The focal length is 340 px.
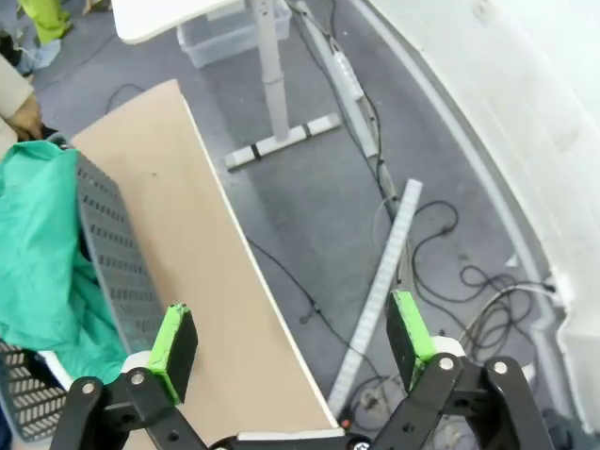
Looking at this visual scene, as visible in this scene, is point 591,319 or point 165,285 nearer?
point 165,285

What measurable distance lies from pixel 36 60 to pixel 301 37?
1.739 metres

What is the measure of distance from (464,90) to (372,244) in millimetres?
759

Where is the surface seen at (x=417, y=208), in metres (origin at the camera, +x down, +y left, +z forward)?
(-0.065, -0.466, 1.308)

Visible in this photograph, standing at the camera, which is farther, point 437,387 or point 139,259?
point 139,259

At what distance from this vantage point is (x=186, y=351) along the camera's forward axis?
0.121 metres

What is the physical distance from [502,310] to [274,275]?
935 millimetres

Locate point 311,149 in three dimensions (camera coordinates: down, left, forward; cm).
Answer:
(-30.9, -4.6, 138.5)

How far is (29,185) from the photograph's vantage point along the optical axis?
0.255 meters

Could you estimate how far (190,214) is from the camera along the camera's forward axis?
0.406 m

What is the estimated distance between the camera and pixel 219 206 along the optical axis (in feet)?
1.335

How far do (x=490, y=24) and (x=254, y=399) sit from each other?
126.6 centimetres

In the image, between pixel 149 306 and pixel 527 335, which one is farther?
pixel 527 335

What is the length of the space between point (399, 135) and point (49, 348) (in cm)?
140.0

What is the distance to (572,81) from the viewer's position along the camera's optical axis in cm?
70.9

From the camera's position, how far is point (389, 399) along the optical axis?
3.781ft

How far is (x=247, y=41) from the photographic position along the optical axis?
1.447m

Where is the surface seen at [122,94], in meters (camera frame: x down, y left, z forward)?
(-0.659, 0.889, 1.485)

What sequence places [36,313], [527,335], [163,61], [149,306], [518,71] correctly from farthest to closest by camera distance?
[163,61], [527,335], [518,71], [149,306], [36,313]

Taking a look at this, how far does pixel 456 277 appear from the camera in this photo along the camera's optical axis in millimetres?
1239

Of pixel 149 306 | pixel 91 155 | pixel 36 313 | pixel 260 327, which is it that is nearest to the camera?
pixel 36 313

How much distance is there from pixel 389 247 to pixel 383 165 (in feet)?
1.107

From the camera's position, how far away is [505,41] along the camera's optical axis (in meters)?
0.891
